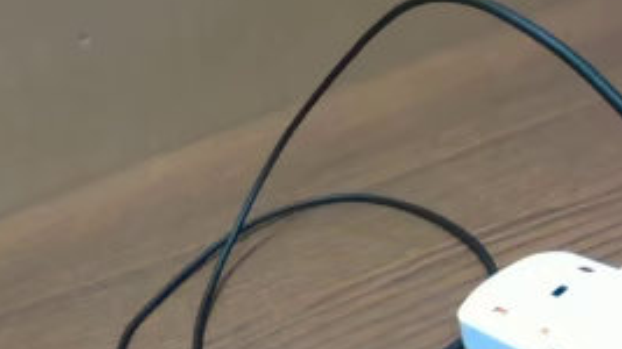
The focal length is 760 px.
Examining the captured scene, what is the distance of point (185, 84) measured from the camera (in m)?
0.626

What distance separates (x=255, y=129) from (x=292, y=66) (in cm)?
6.3

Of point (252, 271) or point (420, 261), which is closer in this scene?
point (420, 261)

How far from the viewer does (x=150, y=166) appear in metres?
0.629

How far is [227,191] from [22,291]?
0.538 ft

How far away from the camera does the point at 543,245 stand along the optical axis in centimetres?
41.7

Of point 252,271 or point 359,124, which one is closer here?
point 252,271

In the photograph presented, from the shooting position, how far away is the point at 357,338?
385 millimetres

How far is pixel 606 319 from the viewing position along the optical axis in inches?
11.48

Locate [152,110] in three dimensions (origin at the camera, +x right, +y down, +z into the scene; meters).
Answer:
(-0.133, -0.054, 0.625)

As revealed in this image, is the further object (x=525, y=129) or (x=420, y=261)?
(x=525, y=129)

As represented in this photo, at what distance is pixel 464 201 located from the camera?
0.469m

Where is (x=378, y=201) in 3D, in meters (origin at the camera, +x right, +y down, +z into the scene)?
(0.039, 0.016, 0.489)

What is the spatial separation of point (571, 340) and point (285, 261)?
19.8 centimetres

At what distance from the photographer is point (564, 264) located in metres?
0.363

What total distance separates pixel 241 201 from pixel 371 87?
0.569 feet

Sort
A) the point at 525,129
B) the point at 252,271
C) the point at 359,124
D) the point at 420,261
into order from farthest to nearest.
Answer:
1. the point at 359,124
2. the point at 525,129
3. the point at 252,271
4. the point at 420,261

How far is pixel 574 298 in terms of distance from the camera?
34.0cm

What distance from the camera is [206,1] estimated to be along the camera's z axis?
60.6 centimetres

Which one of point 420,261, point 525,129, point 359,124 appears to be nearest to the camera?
point 420,261

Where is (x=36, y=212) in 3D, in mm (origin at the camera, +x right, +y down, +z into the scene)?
(-231, 33, 609)

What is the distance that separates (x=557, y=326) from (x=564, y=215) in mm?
145

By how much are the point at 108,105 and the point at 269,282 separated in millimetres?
251
